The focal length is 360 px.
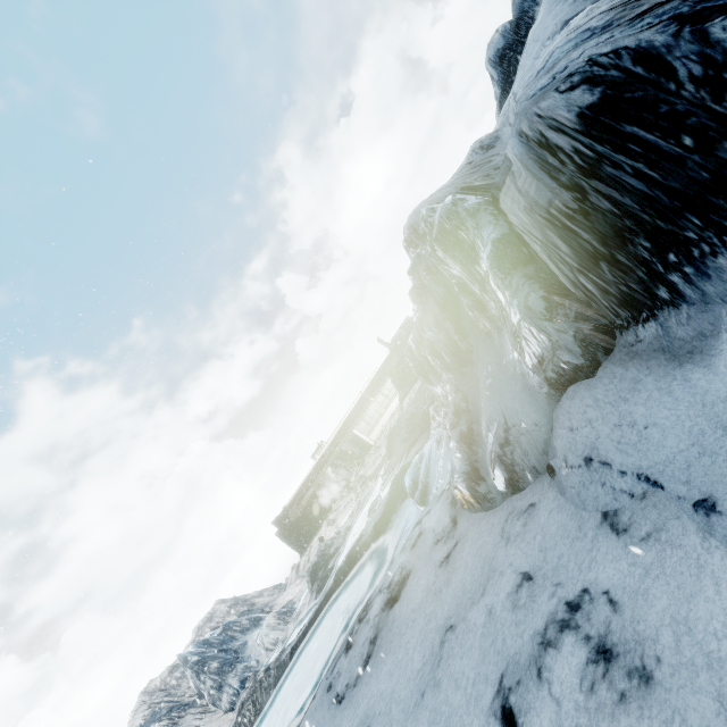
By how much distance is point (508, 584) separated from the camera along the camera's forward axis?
4949 mm

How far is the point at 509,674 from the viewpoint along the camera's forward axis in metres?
3.90

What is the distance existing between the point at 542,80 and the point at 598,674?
18.3ft

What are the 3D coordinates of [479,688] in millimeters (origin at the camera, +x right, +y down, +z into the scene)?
(1358, 3795, 4238)

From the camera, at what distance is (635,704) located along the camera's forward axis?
2.59 meters

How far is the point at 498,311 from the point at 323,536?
3314 cm

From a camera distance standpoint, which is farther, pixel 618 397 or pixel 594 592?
pixel 618 397

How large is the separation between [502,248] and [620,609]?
14.7ft

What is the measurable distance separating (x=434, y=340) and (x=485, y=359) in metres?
1.62

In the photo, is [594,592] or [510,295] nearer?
[594,592]

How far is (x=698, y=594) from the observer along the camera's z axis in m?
2.72

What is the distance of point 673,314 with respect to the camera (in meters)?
3.89

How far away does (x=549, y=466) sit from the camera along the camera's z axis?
5.50 m

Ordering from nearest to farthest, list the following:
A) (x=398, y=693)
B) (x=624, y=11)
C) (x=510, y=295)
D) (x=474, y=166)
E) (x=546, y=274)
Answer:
(x=624, y=11)
(x=546, y=274)
(x=510, y=295)
(x=398, y=693)
(x=474, y=166)

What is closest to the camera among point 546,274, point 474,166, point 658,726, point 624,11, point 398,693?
point 658,726

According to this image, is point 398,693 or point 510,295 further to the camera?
point 398,693

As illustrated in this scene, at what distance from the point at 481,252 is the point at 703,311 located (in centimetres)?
318

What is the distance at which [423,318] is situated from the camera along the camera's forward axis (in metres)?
9.00

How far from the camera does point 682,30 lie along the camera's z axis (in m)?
2.83

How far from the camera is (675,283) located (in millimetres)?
3711

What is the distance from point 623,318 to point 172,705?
36.0m

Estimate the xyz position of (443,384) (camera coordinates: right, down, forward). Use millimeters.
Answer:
(1893, 497, 8594)

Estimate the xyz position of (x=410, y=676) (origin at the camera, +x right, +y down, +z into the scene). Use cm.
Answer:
(78, 517, 601)
